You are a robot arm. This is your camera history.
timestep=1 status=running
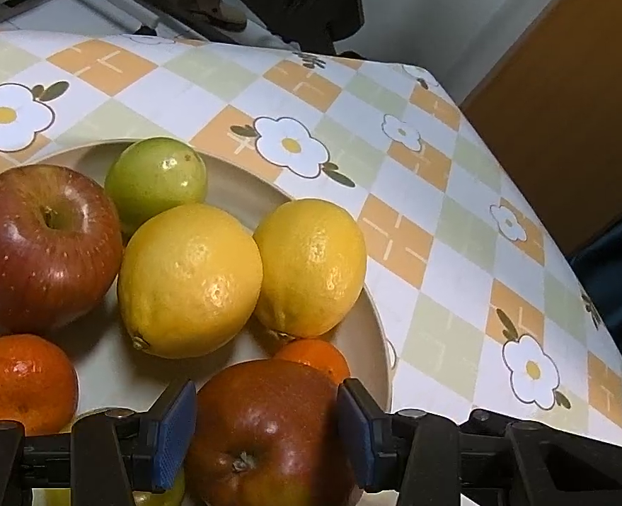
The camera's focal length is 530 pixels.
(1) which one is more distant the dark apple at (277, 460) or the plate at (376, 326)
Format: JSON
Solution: {"estimate": "plate"}
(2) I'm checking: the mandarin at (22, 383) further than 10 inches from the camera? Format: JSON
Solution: {"estimate": false}
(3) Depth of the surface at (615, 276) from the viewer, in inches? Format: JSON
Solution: {"estimate_in": 31.8}
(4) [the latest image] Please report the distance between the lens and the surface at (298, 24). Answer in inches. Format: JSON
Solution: {"estimate_in": 42.9}
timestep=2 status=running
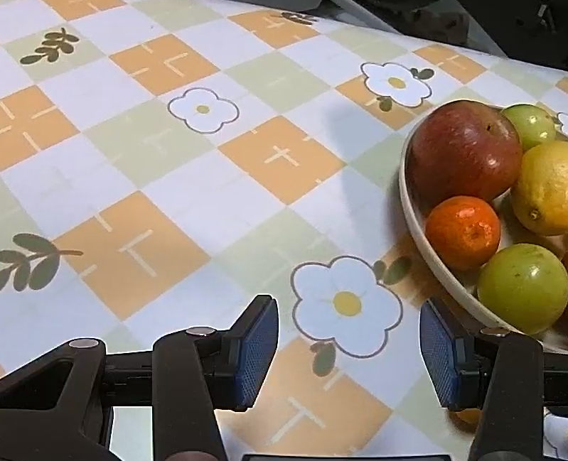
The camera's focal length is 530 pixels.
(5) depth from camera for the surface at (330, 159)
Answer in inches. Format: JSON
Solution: {"estimate_in": 12.5}
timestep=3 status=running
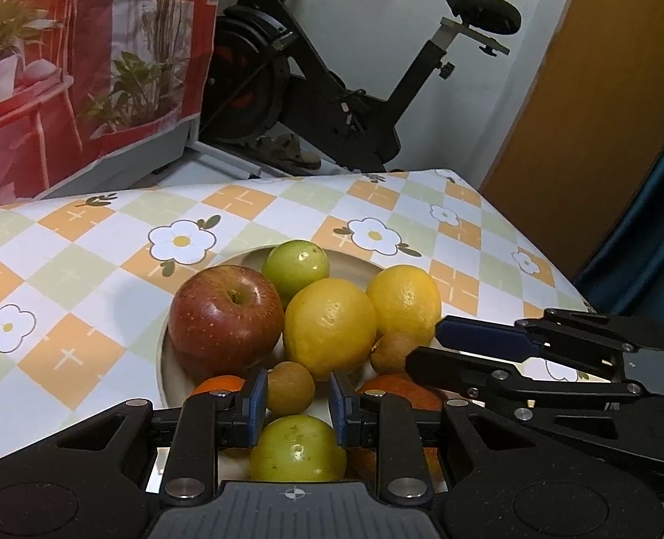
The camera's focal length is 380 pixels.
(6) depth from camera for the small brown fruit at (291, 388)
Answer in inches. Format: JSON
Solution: {"estimate_in": 6.9}
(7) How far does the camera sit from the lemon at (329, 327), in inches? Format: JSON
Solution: {"estimate_in": 7.9}
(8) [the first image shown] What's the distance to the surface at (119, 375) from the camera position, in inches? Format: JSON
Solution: {"estimate_in": 7.8}
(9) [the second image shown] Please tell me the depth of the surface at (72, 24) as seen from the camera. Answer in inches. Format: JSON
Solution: {"estimate_in": 13.6}
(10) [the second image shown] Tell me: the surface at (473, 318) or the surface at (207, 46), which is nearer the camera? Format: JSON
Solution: {"estimate": "surface at (473, 318)"}
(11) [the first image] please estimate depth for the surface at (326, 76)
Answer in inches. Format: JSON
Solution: {"estimate_in": 16.8}
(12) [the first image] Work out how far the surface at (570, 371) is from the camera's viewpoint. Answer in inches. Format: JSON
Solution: {"estimate_in": 13.9}
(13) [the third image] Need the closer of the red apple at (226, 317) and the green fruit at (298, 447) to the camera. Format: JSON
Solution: {"estimate": "green fruit"}
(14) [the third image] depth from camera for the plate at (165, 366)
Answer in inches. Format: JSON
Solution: {"estimate_in": 7.3}
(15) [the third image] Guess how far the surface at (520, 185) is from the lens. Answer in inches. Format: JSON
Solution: {"estimate_in": 29.0}
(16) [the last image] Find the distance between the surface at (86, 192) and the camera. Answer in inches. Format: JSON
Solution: {"estimate_in": 32.1}
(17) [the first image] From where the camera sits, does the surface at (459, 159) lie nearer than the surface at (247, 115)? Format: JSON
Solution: {"estimate": false}
